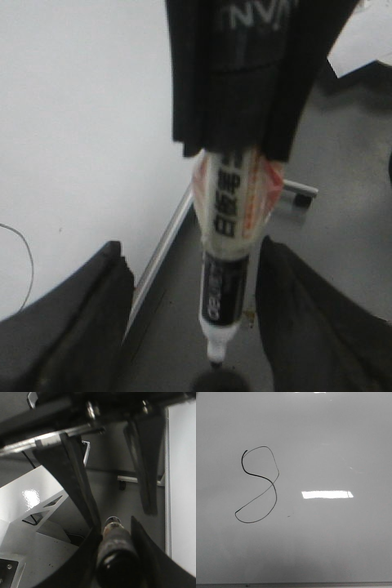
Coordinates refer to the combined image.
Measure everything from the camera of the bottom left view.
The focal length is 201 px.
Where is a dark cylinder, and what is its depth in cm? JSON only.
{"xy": [114, 549], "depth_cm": 8.5}
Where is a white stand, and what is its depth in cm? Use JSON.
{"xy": [30, 502], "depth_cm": 48.0}
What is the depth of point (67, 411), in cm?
12.5
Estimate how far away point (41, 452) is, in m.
0.138
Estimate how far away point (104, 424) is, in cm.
13.5
